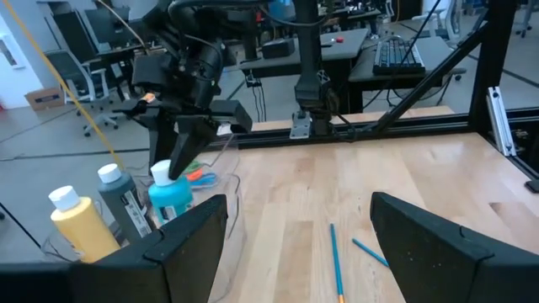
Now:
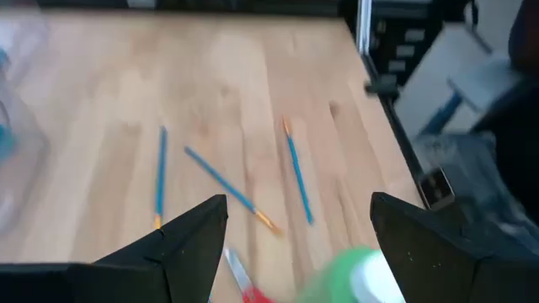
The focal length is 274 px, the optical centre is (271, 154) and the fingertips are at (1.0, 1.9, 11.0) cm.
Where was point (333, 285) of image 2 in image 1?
out of view
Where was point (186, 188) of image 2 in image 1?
[360, 273]
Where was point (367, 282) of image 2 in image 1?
out of view
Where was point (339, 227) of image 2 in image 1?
out of view
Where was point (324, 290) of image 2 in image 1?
out of view
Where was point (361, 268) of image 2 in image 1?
out of view
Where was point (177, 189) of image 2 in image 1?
[352, 273]
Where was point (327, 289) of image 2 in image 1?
out of view
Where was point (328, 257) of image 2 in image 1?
out of view
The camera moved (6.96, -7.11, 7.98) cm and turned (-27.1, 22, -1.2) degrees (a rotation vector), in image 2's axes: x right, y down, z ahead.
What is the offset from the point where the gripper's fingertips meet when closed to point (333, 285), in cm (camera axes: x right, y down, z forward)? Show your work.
Match in image 1: out of view, so can't triangulate
Estimated depth ~ 16.8 cm
Right of the camera = (x - centre x) * depth / focal length = (333 - 271) * 16.8 / 274 = 3.8 cm
Down from the camera = (y - centre y) * depth / focal length = (285 - 154) * 16.8 / 274 = 8.0 cm
From the fingertips = (right, down, depth) - fingertips = (3.8, 8.0, 16.8) - (1.0, 1.9, 11.0) = (2.8, 6.1, 5.8) cm
Between the fingers? no
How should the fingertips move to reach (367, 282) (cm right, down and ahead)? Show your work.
Match in image 1: out of view, so can't triangulate
Estimated depth ~ 14.6 cm
Right of the camera = (x - centre x) * depth / focal length = (367 - 271) * 14.6 / 274 = 5.1 cm
Down from the camera = (y - centre y) * depth / focal length = (282 - 154) * 14.6 / 274 = 6.8 cm
From the fingertips = (right, down, depth) - fingertips = (5.1, 6.8, 14.6) - (1.0, 1.9, 11.0) = (4.1, 4.9, 3.6) cm
Between the fingers? no
